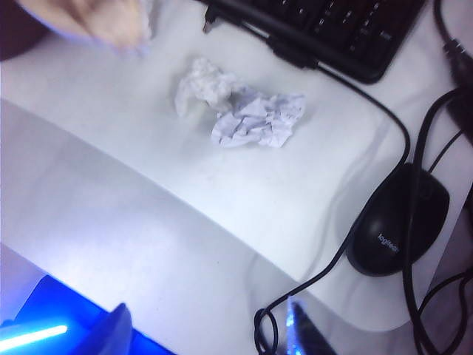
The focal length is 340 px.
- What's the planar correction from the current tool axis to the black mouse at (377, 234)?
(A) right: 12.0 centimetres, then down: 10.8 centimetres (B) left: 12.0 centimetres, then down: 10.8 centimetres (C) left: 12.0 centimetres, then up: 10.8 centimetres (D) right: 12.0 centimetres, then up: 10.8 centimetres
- A
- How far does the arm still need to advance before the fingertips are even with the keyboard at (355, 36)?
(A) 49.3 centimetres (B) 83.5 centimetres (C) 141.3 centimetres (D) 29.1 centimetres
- D
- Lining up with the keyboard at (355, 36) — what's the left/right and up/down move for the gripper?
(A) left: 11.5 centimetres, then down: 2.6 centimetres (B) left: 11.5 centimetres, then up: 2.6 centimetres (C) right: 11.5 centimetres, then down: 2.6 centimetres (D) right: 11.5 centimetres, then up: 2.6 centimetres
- D
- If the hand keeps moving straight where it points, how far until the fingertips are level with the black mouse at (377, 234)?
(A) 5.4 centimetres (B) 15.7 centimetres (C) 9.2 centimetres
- B
